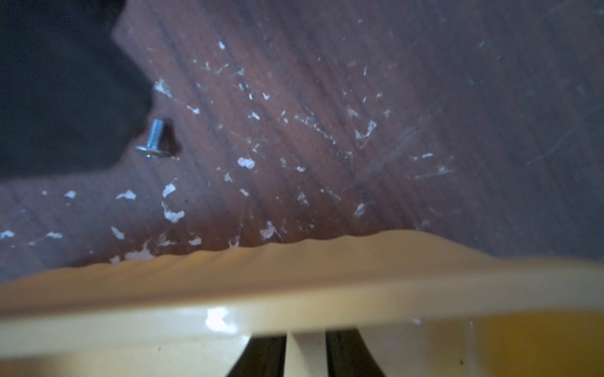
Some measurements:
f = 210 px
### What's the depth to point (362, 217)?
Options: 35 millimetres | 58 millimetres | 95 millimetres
95 millimetres

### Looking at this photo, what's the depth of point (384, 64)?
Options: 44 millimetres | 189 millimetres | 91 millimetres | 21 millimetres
91 millimetres

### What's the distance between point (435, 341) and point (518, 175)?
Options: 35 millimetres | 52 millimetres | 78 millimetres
78 millimetres

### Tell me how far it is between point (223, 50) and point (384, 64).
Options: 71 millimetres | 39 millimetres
71 millimetres

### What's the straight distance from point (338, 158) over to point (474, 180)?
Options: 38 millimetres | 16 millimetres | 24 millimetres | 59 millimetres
59 millimetres

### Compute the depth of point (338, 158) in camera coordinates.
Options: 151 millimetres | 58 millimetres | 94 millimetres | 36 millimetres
94 millimetres

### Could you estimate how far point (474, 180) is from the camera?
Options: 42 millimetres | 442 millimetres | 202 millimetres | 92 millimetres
92 millimetres

